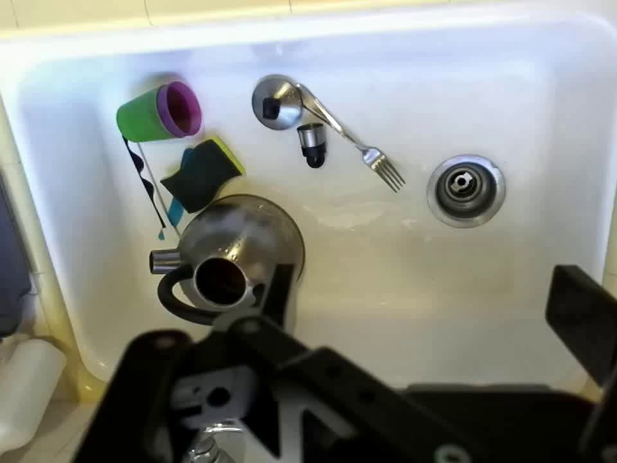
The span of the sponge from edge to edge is 7.6 cm.
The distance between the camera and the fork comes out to 68.8 cm.
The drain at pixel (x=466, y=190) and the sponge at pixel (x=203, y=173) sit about 39.7 cm from each other.
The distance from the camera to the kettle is 69.0 cm.
